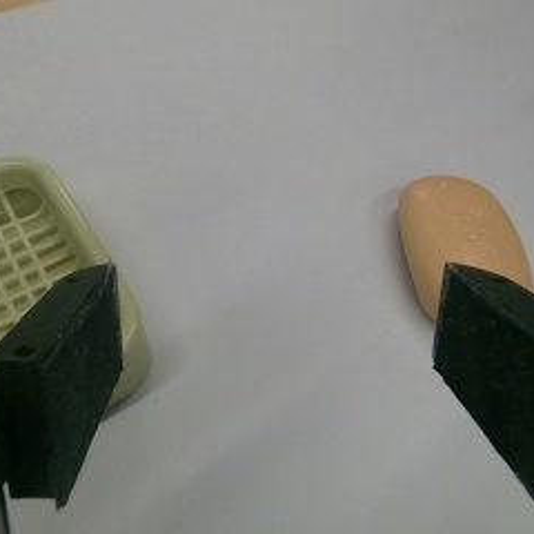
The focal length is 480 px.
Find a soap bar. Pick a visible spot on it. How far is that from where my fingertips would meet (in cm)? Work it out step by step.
Where the fingertips would meet: at (268, 299), depth ≈ 11.4 cm
Soap bar: at (457, 228), depth ≈ 22.8 cm
Forward = object depth - fingertip depth = 22.8 - 11.4 = 11.4 cm
Right of the fingertips ≈ 9.9 cm
Down from the fingertips ≈ -2.6 cm
Distance = √(forward² + right² + down²) = √(11.4² + 9.9² + (-2.6)²) = 15.3 cm
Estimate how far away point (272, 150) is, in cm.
28.9
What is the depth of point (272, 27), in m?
0.373
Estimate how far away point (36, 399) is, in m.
0.067
